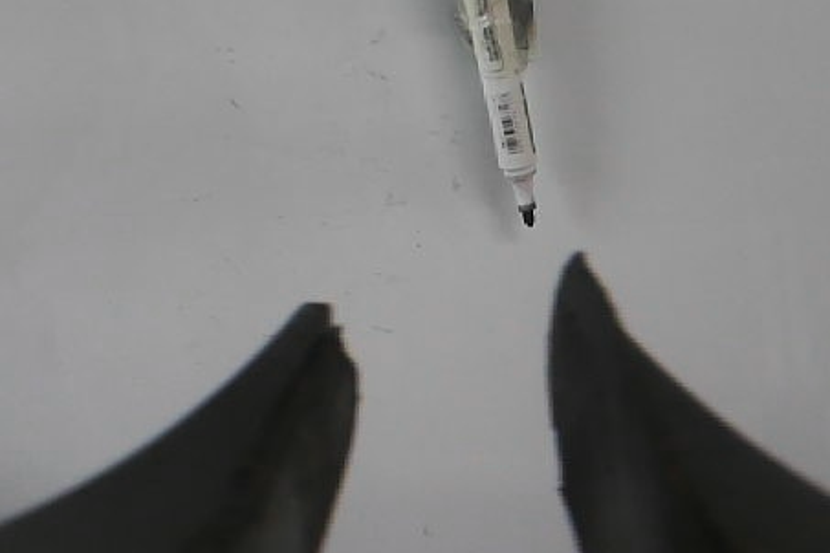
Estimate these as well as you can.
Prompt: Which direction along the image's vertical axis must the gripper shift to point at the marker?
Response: up

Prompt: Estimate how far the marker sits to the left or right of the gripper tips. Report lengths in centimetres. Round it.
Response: 2 cm to the right

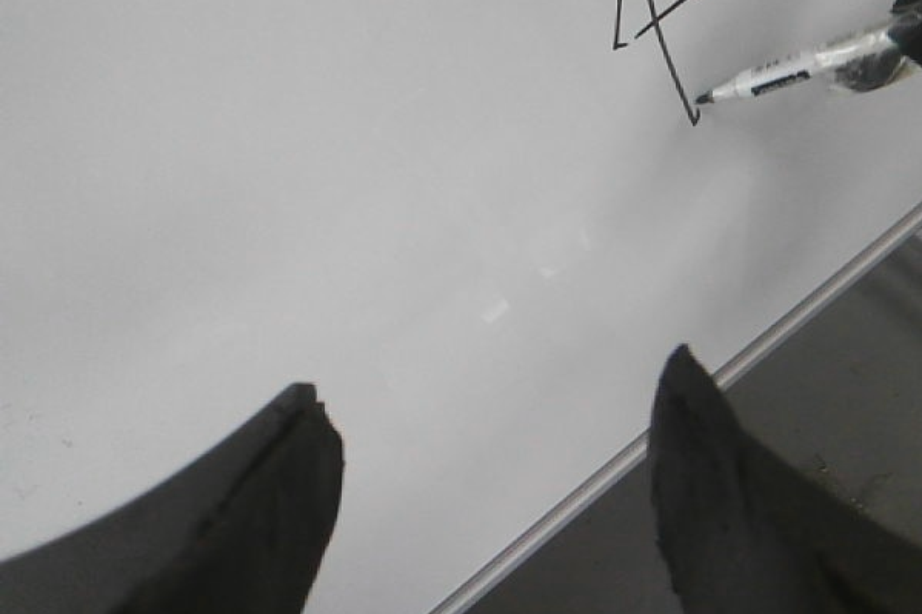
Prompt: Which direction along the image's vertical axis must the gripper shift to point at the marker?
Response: up

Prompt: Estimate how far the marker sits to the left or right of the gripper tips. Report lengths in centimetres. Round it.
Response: 17 cm to the right

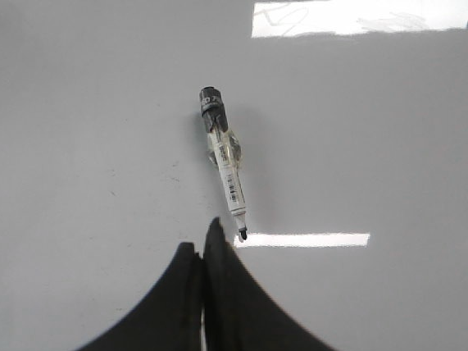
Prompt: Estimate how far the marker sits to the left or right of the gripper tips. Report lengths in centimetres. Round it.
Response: 2 cm to the right

